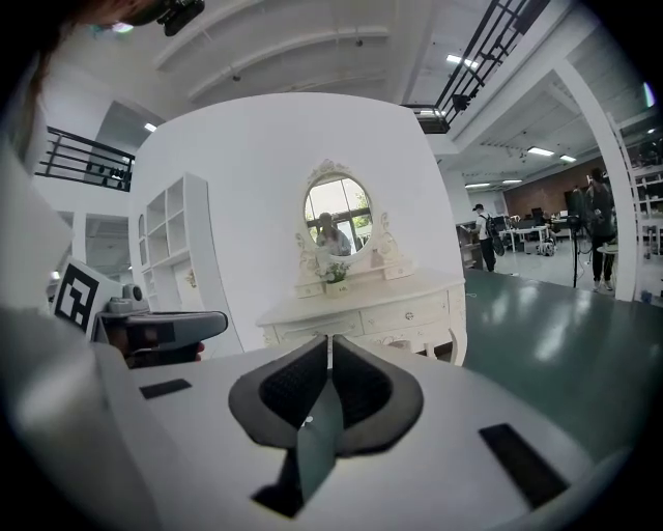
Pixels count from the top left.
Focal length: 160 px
From where this photo was taken, how far away is the drawers @ 409,315? Roughly is fine. Reply in plain English. Answer: About 59 cm from the camera.
distance camera the surface at 336,326
Roughly is fine. Reply in plain English. Answer: The surface at 336,326 sits about 64 cm away.
If you measured straight from the surface at 412,219 to the drawers @ 409,315 with a ruler, what would you get? Roughly is fine. Reply in plain English. Answer: Somewhere around 66 cm.
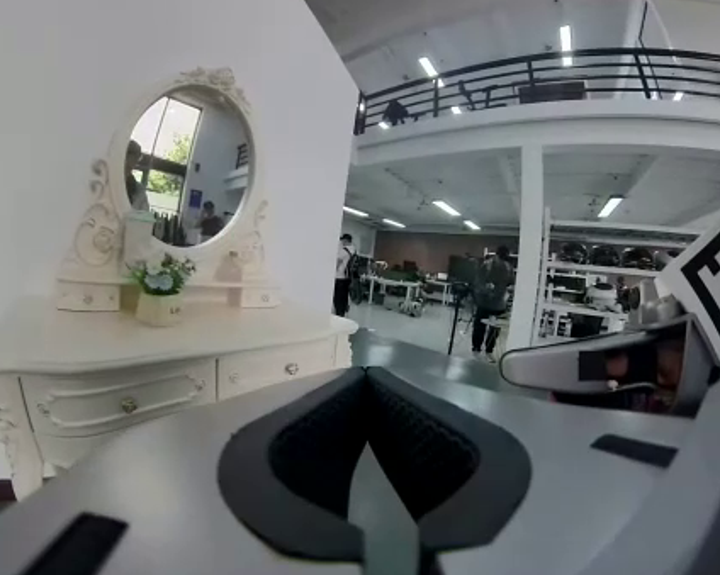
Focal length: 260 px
From where this photo was taken, how far away is the surface at 260,34? Roughly is fine. Reply in plain English. Answer: About 71 cm from the camera.
distance camera the surface at 461,151
Roughly is fine. Reply in plain English. Answer: The surface at 461,151 sits about 263 cm away.
If you measured straight from the surface at 464,14 to the surface at 382,51 with a ruler, what would you get? Roughly is fine. Reply in plain English. Answer: Somewhere around 156 cm.
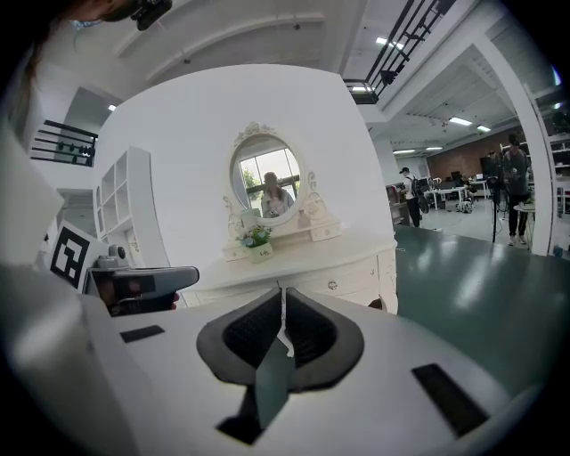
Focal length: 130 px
From where this photo was taken, how far away is the drawer knob @ 331,285? Roughly is fine. Reply in plain English. Answer: About 46 cm from the camera.
distance camera the surface at 391,173
Roughly is fine. Reply in plain English. Answer: The surface at 391,173 sits about 325 cm away.
If you measured straight from the surface at 370,202 to the drawer knob @ 331,285 with a ruler, what would you get? Roughly is fine. Reply in plain English. Answer: Somewhere around 67 cm.
